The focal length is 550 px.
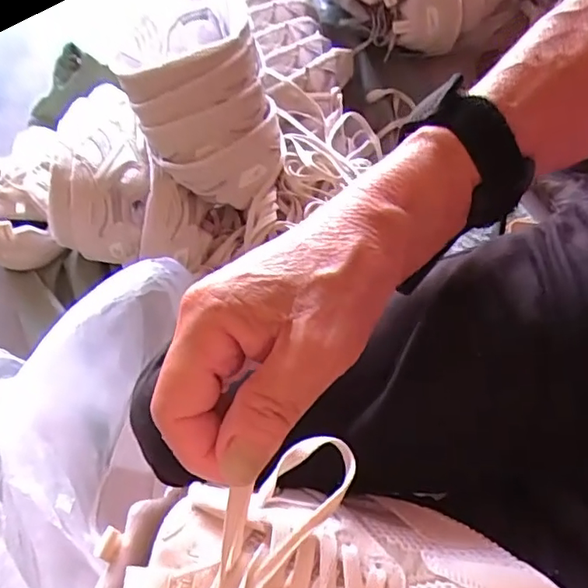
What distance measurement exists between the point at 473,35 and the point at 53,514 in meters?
0.804

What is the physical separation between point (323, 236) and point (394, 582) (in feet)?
0.525

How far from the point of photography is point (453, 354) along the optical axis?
0.293 meters

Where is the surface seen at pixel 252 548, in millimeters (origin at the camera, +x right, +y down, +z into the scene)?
(-20, 121, 262)

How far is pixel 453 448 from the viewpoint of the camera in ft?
0.955

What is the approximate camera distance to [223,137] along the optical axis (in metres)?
0.588

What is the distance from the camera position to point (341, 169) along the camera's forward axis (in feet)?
2.148

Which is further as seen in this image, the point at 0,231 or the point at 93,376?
the point at 0,231

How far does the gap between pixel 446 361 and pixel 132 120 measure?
540mm

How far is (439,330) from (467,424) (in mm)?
51

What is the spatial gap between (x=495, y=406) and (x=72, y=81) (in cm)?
78.7

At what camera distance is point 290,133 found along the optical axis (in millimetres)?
664

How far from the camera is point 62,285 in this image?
758 mm

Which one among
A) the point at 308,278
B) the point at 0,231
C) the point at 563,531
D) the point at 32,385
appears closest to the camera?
the point at 308,278

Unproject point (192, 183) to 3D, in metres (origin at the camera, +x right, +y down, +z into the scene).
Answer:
(-0.112, -0.123, 0.613)

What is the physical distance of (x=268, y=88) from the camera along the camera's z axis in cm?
64.7

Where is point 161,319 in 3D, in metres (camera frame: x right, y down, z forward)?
(-0.159, 0.030, 0.663)

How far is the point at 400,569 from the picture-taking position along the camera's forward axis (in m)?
0.252

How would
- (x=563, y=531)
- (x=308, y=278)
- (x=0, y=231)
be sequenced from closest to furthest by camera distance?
(x=308, y=278) < (x=563, y=531) < (x=0, y=231)

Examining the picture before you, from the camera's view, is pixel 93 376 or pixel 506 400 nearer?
pixel 506 400

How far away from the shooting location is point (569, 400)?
282 millimetres

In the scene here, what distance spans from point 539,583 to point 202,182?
48.6 centimetres

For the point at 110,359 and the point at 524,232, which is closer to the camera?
the point at 524,232
